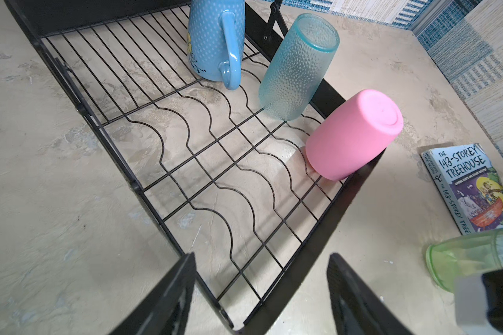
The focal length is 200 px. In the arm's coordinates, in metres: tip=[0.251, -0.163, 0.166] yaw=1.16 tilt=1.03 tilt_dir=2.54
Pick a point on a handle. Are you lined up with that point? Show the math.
Handle: pixel (229, 68)
Where the gripper would land if lowered vertically: (223, 272)
Gap right in the picture ≈ -0.021 m (as if seen from straight overhead; perspective puts the point's pixel right of the landing spot)
Gap up in the picture ≈ 0.219 m
Picture right, in the arm's axes = (cos(yaw), sin(yaw)) = (cos(1.16), sin(1.16)) = (0.399, 0.917)
Picture up, in the arm's axes = (-sin(yaw), cos(yaw)) = (-0.917, 0.399)
Move = gap right * picture right + gap up * picture up = -0.021 * (0.399, 0.917) + 0.219 * (-0.917, 0.399) = (-0.209, 0.068) m
Goal = tip + move = (0.251, -0.163) + (-0.209, 0.068) = (0.042, -0.095) m
Length of the move = sqrt((-0.209)^2 + 0.068^2) = 0.220 m
Lined up (within 0.02 m)? 0.220 >= 0.02, so no
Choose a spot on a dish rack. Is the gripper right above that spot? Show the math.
Dish rack: pixel (225, 183)
Where the gripper would land if lowered vertically: (223, 272)
Gap right in the picture ≈ -0.007 m
Gap up in the picture ≈ 0.091 m
Picture right, in the arm's axes = (cos(yaw), sin(yaw)) = (cos(1.16), sin(1.16)) = (0.399, 0.917)
Picture up, in the arm's axes = (-sin(yaw), cos(yaw)) = (-0.917, 0.399)
Move = gap right * picture right + gap up * picture up = -0.007 * (0.399, 0.917) + 0.091 * (-0.917, 0.399) = (-0.086, 0.030) m
Goal = tip + move = (0.251, -0.163) + (-0.086, 0.030) = (0.165, -0.133) m
Length of the move = sqrt((-0.086)^2 + 0.030^2) = 0.091 m
Lined up (within 0.02 m)? 0.091 >= 0.02, so no
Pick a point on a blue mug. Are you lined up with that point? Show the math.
Blue mug: pixel (215, 35)
Where the gripper would land if lowered vertically: (223, 272)
Gap right in the picture ≈ -0.044 m
Gap up in the picture ≈ 0.236 m
Picture right, in the arm's axes = (cos(yaw), sin(yaw)) = (cos(1.16), sin(1.16)) = (0.399, 0.917)
Picture up, in the arm's axes = (-sin(yaw), cos(yaw)) = (-0.917, 0.399)
Move = gap right * picture right + gap up * picture up = -0.044 * (0.399, 0.917) + 0.236 * (-0.917, 0.399) = (-0.234, 0.054) m
Goal = tip + move = (0.251, -0.163) + (-0.234, 0.054) = (0.017, -0.109) m
Length of the move = sqrt((-0.234)^2 + 0.054^2) = 0.240 m
Lined up (within 0.02 m)? 0.240 >= 0.02, so no
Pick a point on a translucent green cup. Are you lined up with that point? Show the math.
Translucent green cup: pixel (487, 251)
Where the gripper would land if lowered vertically: (223, 272)
Gap right in the picture ≈ 0.298 m
Gap up in the picture ≈ 0.019 m
Picture right, in the arm's axes = (cos(yaw), sin(yaw)) = (cos(1.16), sin(1.16)) = (0.399, 0.917)
Picture up, in the arm's axes = (-sin(yaw), cos(yaw)) = (-0.917, 0.399)
Move = gap right * picture right + gap up * picture up = 0.298 * (0.399, 0.917) + 0.019 * (-0.917, 0.399) = (0.101, 0.281) m
Goal = tip + move = (0.251, -0.163) + (0.101, 0.281) = (0.352, 0.118) m
Length of the move = sqrt(0.101^2 + 0.281^2) = 0.299 m
Lined up (within 0.02 m)? 0.299 >= 0.02, so no
